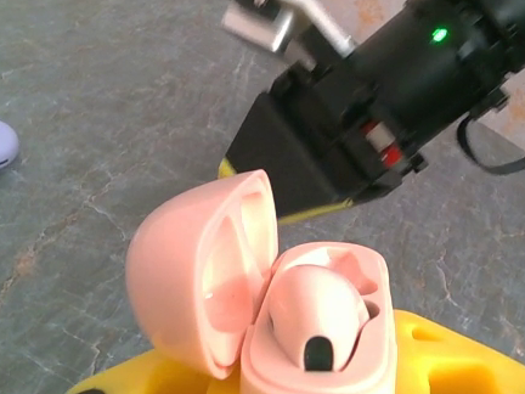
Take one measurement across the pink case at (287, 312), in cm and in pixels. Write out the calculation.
True span: about 3.6 cm
Opposite edges: (135, 312), (393, 312)
Span in pixels = 393 - 135 = 258 px
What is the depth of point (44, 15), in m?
0.51
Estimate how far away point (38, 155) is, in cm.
36.3
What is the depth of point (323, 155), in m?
0.21
